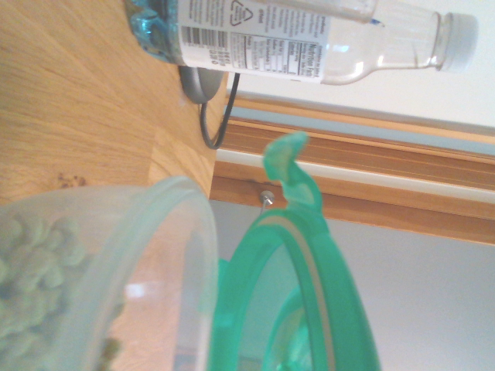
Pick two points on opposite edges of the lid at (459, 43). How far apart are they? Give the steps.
Real size ≈ 1.5 cm
Endpoints: (448, 42), (475, 45)
Size in pixels = √((475 − 448)² + (45 − 42)²) = 27 px
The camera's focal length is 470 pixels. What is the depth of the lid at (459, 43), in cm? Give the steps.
Depth = focal length × real size / size in pixels = 470 × 1.5 / 27 = 26.1 cm
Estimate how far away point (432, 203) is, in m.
1.789
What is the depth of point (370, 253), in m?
1.842
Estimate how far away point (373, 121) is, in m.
0.948
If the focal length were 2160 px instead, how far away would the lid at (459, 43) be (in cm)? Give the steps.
Depth = focal length × real size / size in pixels = 2160 × 1.5 / 27 = 120.0 cm
